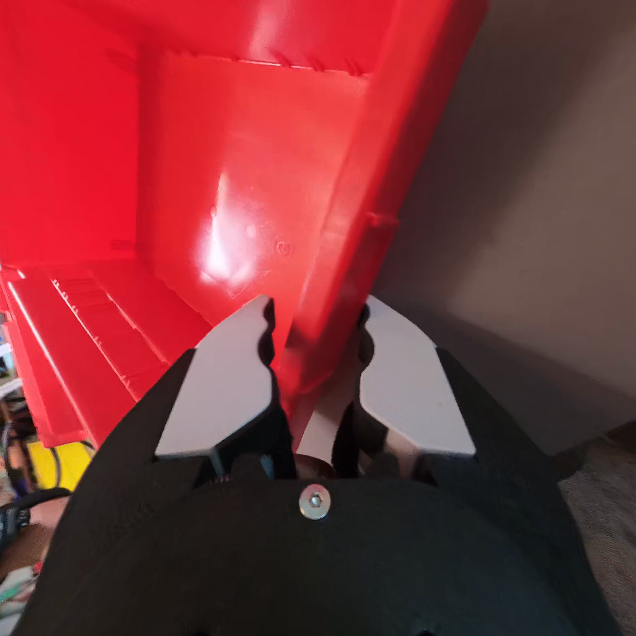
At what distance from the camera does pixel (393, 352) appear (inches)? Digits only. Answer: 3.5
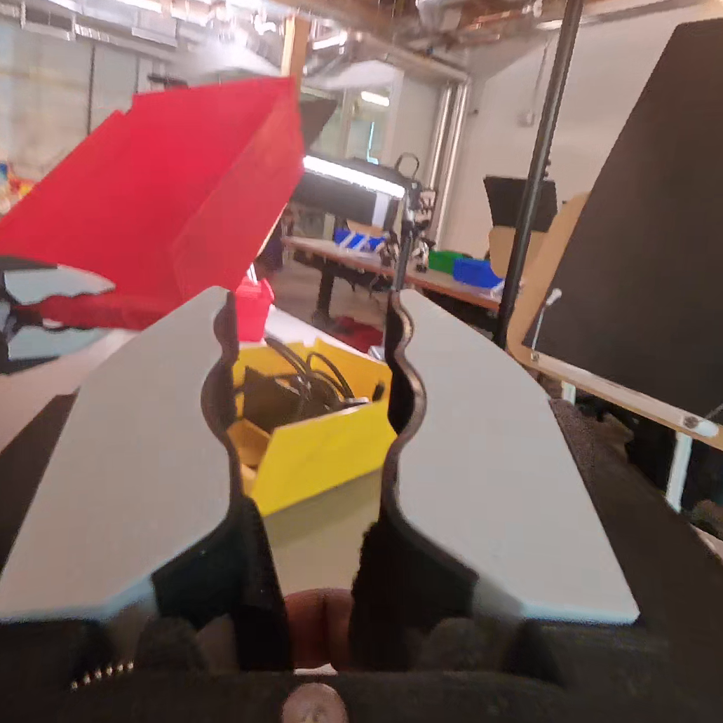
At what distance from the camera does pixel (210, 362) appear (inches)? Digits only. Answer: 3.9
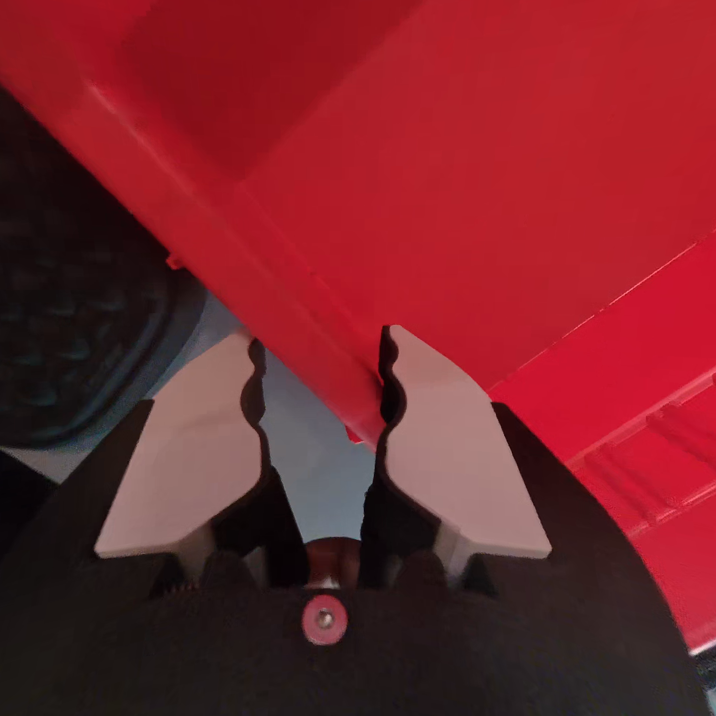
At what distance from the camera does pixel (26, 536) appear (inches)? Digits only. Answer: 2.3
